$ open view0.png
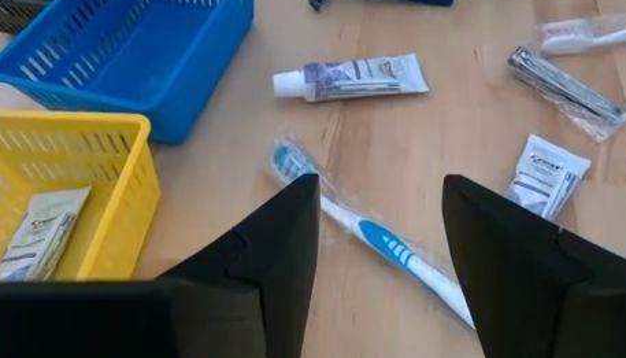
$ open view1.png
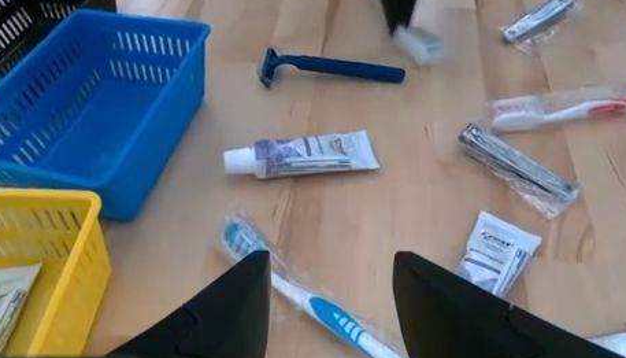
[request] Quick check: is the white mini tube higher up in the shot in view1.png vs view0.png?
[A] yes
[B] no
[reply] B
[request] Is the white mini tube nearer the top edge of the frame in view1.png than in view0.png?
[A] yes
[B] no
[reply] B
